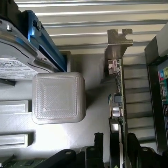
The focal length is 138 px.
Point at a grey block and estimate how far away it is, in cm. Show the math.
Location: (58, 98)
Endpoints: (32, 99), (85, 97)
Size in the image = √((85 - 32)² + (99 - 97)²) = 53 px
True size ≈ 2.9 cm
Distance from the camera = focal length × true size / size in the image = 138 × 2.9 / 53 = 7.6 cm
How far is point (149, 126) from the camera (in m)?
0.22
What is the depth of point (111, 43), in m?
0.10
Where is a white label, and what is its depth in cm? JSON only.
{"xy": [10, 66], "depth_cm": 13.5}
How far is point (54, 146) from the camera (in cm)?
20.2
